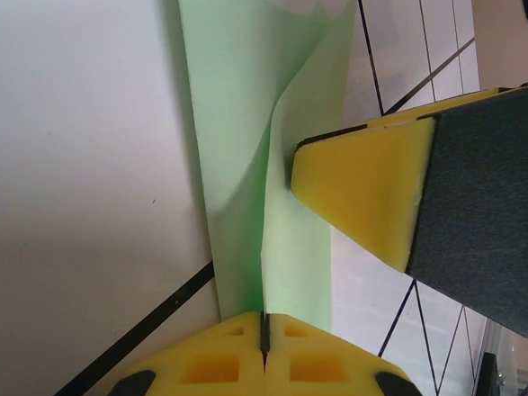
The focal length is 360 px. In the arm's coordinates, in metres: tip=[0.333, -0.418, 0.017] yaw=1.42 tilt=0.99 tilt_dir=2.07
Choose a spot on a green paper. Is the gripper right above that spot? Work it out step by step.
Green paper: pixel (268, 65)
Where the gripper would land: (241, 325)
Offset right in the image ≈ 0.004 m
Offset up in the image ≈ 0.074 m
Image right, in the arm's axes = (cos(yaw), sin(yaw)) = (cos(1.42), sin(1.42)) = (0.150, 0.989)
Image up, in the arm's axes = (-sin(yaw), cos(yaw)) = (-0.989, 0.150)
Move = offset right × image right + offset up × image up = 0.004 × (0.150, 0.989) + 0.074 × (-0.989, 0.150) = (-0.073, 0.015) m
Goal = tip + move = (0.333, -0.418) + (-0.073, 0.015) = (0.260, -0.403) m
Length of the move = √((-0.073)² + 0.015²) = 0.075 m
Lined up (within 0.02 m)? 0.075 ≥ 0.02, so no
